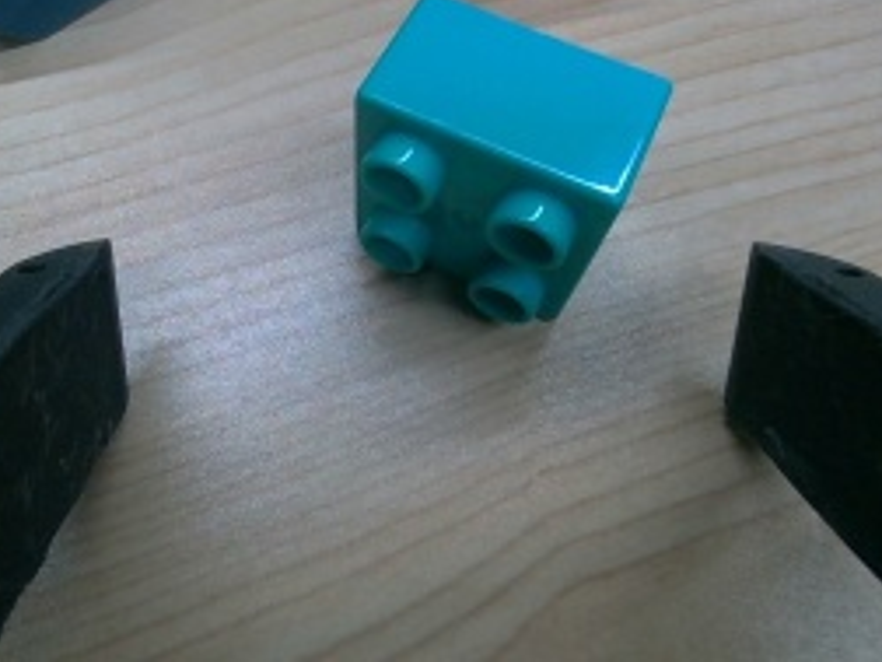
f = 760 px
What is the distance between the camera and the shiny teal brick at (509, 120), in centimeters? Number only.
8.4
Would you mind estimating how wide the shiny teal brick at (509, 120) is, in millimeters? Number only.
31
